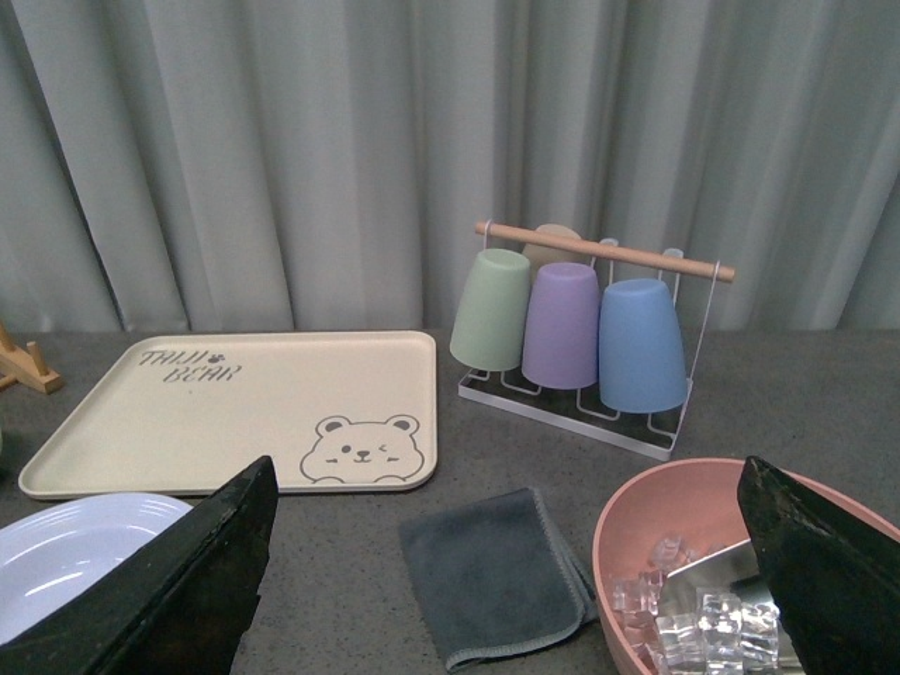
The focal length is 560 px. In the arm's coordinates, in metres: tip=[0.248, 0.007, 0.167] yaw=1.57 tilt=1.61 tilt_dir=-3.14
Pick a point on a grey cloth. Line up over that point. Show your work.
Grey cloth: at (491, 574)
Spot straight below the gripper: below the picture
Error right in the picture ≈ 0.014 m
Error up in the picture ≈ 0.212 m
Picture right, in the arm's axes = (cos(yaw), sin(yaw)) = (cos(1.57), sin(1.57)) = (0.001, 1.000)
Picture up, in the arm's axes = (-sin(yaw), cos(yaw)) = (-1.000, 0.001)
Move = error right × picture right + error up × picture up = 0.014 × (0.001, 1.000) + 0.212 × (-1.000, 0.001) = (-0.212, 0.014) m
Goal = tip + move = (0.248, 0.007) + (-0.212, 0.014) = (0.036, 0.021) m
Length of the move = √((-0.212)² + 0.014²) = 0.212 m
Lined up to begin with (within 0.02 m)? 0.212 ≥ 0.02, so no
